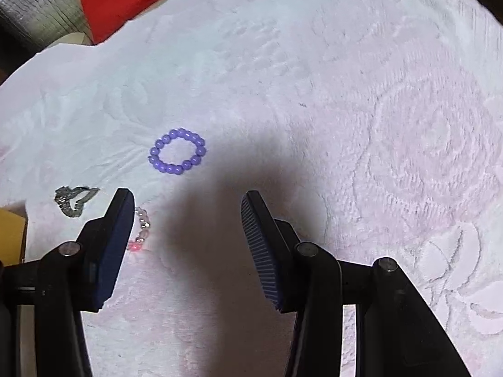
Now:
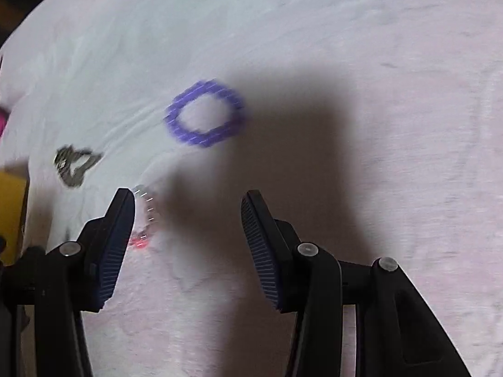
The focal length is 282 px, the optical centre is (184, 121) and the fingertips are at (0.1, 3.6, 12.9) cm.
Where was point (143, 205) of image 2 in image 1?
[138, 213]
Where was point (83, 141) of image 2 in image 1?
[80, 181]
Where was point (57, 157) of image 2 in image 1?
[56, 195]
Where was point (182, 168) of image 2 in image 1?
[165, 190]
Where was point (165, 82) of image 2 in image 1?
[147, 132]
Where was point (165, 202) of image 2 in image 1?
[153, 218]
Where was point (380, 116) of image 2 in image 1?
[298, 141]
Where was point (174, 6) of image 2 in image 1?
[149, 72]
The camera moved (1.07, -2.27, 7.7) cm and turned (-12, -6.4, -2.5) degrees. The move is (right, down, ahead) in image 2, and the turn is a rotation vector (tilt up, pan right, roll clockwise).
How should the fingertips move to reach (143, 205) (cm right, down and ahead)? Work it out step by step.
Same point in image 1: (138, 213)
Lens distortion: too large to triangulate
Estimated depth ≈ 19.6 cm
Right of the camera ≈ -3.0 cm
Down from the camera ≈ 6.1 cm
Offset = (right, down, depth) − fingertips = (-3.0, 6.1, 19.6) − (0.1, 3.6, 12.9) = (-3.1, 2.5, 6.7) cm
Would the fingertips close on that exact spot? no
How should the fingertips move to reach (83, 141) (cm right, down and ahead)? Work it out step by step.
Same point in image 1: (80, 181)
Lens distortion: too large to triangulate
Estimated depth ≈ 28.7 cm
Right of the camera ≈ -10.8 cm
Down from the camera ≈ 2.1 cm
Offset = (right, down, depth) − fingertips = (-10.8, 2.1, 28.7) − (0.1, 3.6, 12.9) = (-10.9, -1.5, 15.8) cm
Would the fingertips close on that exact spot? no
